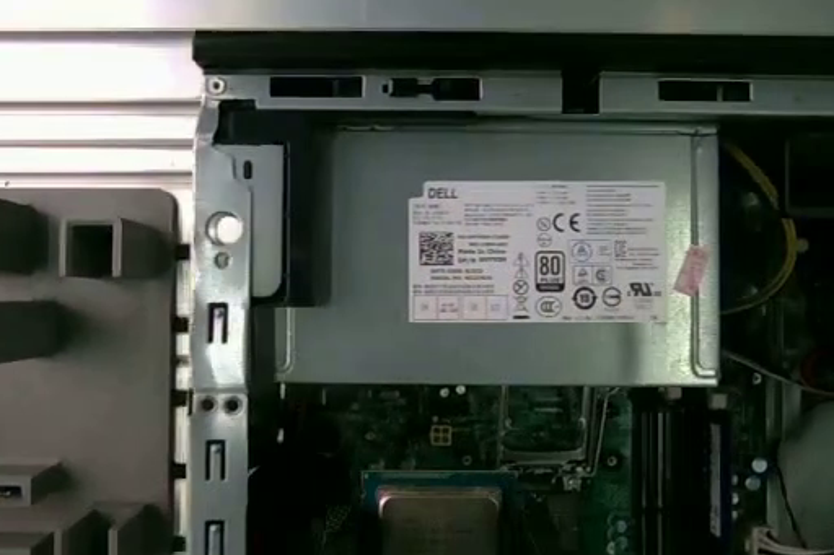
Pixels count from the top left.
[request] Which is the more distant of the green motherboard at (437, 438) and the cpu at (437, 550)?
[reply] green motherboard
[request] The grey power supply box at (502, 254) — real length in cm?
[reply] 11.6
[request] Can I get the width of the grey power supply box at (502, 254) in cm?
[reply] 7.8
